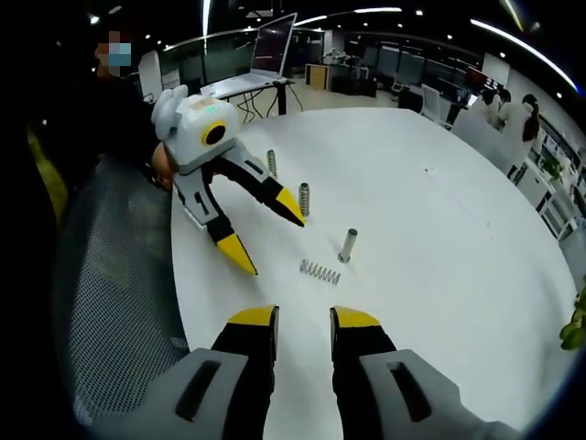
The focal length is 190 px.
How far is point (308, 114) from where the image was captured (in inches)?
25.42

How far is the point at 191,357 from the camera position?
51 mm

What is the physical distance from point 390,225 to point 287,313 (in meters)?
0.213

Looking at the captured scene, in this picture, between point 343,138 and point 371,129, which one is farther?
point 371,129

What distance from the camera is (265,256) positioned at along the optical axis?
0.263 metres

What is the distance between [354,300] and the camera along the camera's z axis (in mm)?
221

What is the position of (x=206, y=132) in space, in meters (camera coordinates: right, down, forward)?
(-0.083, -0.081, 0.143)

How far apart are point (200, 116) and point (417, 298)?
322mm

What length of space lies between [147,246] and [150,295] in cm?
8.8

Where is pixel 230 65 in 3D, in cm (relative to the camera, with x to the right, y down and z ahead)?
(-197.0, -441.8, 379.4)

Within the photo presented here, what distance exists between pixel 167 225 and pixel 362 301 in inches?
14.10

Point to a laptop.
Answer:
(276, 41)

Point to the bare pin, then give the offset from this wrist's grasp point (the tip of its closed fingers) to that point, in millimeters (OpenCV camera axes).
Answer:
(347,245), offset (53, -36, 104)

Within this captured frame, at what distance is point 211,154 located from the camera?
18.1 centimetres

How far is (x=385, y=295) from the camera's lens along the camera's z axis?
8.75 inches

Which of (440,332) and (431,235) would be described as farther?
(431,235)

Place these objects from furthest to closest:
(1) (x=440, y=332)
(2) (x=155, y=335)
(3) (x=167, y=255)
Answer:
(3) (x=167, y=255) > (1) (x=440, y=332) > (2) (x=155, y=335)

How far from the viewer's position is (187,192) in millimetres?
172

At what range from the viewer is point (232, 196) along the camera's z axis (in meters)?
0.344
